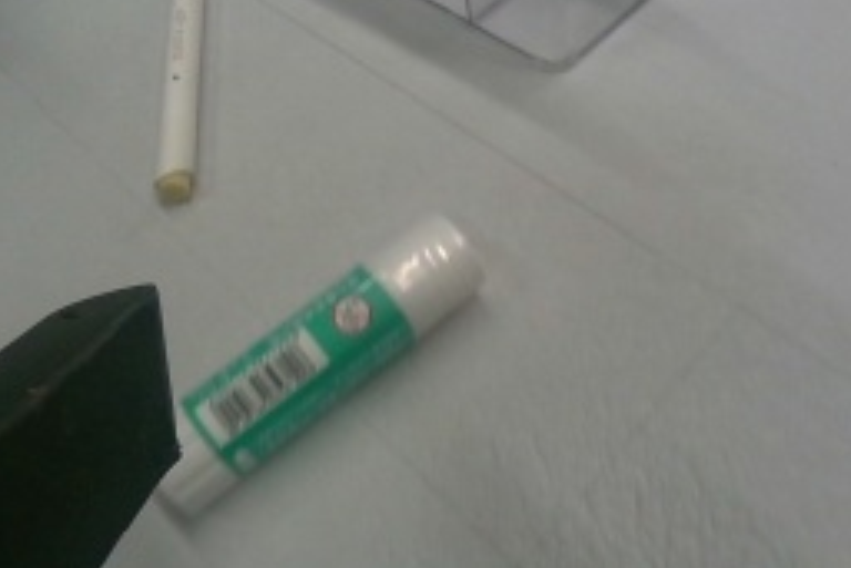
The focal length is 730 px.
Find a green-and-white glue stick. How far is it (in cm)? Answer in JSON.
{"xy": [320, 357], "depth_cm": 18.0}
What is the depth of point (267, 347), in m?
0.182
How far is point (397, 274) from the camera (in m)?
0.190
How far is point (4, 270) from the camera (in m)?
0.238
